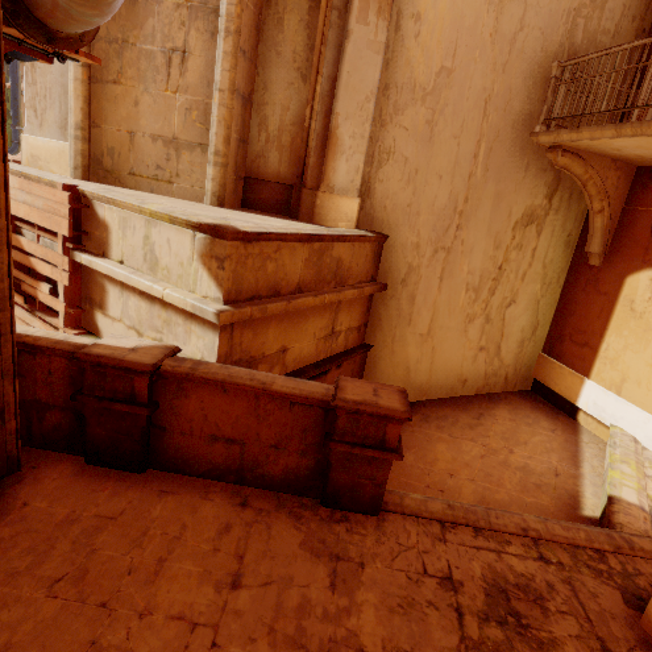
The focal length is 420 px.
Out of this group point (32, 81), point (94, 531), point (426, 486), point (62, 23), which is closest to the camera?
point (62, 23)

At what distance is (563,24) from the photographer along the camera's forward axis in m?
6.83

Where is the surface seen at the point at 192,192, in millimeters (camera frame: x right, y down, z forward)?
(-2242, -2280, 7305)

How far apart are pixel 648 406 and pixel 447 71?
651 cm

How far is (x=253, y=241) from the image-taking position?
500cm

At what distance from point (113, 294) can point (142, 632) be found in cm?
447

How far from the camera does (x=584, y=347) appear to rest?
313 inches

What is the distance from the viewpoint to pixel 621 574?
12.9ft

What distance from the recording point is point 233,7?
6259 millimetres

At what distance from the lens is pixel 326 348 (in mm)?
7135

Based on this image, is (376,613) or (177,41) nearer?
(376,613)

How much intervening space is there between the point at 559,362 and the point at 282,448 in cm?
681

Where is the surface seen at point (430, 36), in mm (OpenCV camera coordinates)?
(1701, -4698, 6611)

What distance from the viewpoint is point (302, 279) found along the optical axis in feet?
19.7

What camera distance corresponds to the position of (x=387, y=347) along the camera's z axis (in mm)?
8368

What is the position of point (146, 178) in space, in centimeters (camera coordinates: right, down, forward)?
(-304, -254, 739)

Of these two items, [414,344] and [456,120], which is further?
[414,344]

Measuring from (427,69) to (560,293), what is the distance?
16.9 feet

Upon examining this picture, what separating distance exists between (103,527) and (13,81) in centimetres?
812

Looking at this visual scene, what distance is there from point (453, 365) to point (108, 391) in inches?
262

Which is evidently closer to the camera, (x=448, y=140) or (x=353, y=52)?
(x=353, y=52)

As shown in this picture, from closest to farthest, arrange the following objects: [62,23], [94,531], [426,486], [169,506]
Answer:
1. [62,23]
2. [94,531]
3. [169,506]
4. [426,486]

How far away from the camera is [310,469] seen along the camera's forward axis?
167 inches
